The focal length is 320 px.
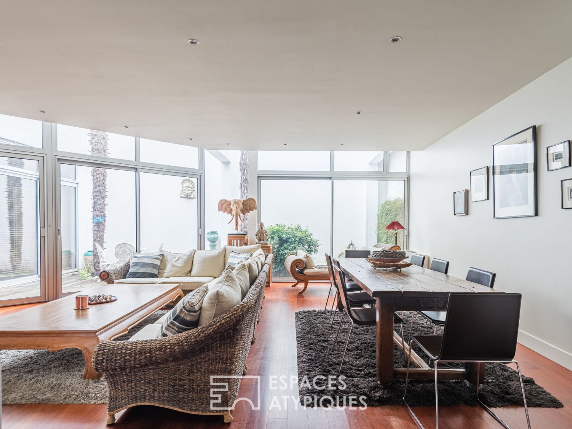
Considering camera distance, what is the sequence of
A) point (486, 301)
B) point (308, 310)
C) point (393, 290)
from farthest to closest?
point (308, 310) > point (393, 290) > point (486, 301)

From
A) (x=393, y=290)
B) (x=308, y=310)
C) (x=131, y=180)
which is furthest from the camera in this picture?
(x=131, y=180)

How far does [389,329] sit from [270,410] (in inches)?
39.3

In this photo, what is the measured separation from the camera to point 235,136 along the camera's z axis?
5085 mm

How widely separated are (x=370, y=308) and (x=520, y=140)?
2.29 metres

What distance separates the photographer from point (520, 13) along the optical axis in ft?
6.79

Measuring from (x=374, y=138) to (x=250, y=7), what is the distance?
352 centimetres

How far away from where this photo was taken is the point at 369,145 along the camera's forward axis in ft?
18.4

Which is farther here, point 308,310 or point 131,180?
point 131,180

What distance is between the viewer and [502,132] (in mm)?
3568

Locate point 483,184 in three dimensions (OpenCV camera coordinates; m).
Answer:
(2.42, -0.37, 3.94)

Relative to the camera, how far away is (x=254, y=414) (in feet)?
6.72

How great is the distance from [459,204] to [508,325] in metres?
3.03

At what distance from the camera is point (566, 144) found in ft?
8.93

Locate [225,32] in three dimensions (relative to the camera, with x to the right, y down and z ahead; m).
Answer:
(-0.43, -1.30, 2.32)

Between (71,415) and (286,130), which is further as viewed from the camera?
(286,130)

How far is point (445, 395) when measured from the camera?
88.6 inches

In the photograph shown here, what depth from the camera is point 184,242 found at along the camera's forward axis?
258 inches

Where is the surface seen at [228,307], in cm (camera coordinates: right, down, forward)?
(-35, 57, 197)

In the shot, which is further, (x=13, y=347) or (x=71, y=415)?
(x=13, y=347)

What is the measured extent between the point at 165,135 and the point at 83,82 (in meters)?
1.91

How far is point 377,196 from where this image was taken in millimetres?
6842

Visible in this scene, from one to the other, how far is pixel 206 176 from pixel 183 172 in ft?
1.88
